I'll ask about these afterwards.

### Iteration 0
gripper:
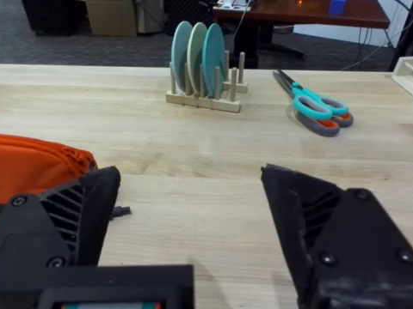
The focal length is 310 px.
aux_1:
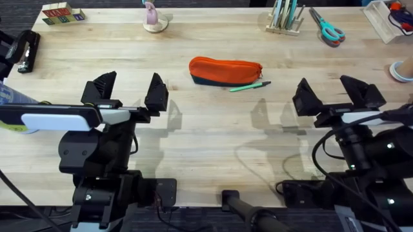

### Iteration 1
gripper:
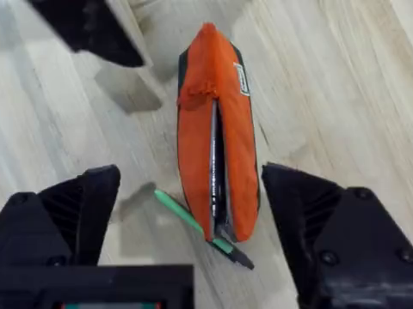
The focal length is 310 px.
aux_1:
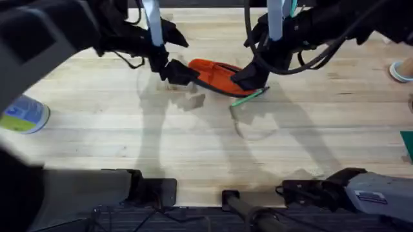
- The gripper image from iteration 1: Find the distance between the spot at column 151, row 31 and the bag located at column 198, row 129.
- 16.4 centimetres
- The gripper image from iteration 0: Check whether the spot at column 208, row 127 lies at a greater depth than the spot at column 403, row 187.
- yes
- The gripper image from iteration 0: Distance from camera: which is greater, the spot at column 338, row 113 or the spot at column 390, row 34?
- the spot at column 390, row 34
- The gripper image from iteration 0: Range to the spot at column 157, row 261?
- 31.1 centimetres
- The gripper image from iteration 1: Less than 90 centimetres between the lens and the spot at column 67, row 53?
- yes
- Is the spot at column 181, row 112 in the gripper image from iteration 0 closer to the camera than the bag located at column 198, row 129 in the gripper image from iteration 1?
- no
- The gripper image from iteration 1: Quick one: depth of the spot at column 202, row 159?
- 30.3 centimetres
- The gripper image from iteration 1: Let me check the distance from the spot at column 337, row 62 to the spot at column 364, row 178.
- 15.1 centimetres
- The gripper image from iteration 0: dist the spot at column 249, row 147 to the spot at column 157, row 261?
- 21.2 centimetres
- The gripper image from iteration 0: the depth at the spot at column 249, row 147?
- 45.0 centimetres
